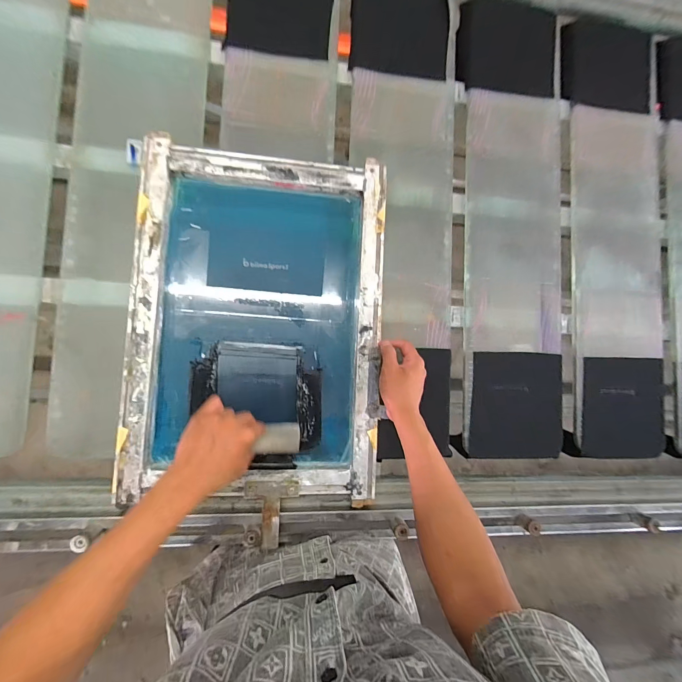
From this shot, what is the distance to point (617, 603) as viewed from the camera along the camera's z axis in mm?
1305

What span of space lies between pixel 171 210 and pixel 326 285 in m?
0.276

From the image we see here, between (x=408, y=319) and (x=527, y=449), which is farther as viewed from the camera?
(x=527, y=449)

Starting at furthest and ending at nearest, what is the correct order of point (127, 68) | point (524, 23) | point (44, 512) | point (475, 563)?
point (524, 23) > point (127, 68) > point (44, 512) > point (475, 563)

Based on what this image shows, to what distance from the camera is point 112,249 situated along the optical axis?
1.728 ft

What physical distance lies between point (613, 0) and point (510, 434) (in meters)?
0.883

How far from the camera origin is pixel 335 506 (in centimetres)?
53.0

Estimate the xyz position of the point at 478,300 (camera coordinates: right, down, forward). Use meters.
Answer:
(0.249, -0.074, 0.588)

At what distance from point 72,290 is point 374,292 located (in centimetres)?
47.7

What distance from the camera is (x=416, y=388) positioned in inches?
18.49

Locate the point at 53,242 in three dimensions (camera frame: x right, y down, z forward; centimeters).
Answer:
(-45.9, -15.8, 51.7)

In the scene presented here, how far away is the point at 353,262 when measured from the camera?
558mm

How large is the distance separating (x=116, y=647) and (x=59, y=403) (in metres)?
1.082

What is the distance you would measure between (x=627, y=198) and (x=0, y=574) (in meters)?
1.956

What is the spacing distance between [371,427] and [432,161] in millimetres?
487

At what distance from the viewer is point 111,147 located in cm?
52.6

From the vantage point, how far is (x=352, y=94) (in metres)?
0.577

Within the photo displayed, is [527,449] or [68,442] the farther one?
[527,449]

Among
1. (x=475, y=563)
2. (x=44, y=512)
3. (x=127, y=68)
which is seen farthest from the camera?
(x=127, y=68)

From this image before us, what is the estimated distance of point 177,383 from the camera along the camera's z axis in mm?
515

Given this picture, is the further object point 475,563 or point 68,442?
point 68,442

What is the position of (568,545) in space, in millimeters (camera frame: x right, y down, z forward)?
(891, 801, 1266)

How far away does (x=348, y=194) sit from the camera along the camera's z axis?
1.838 ft
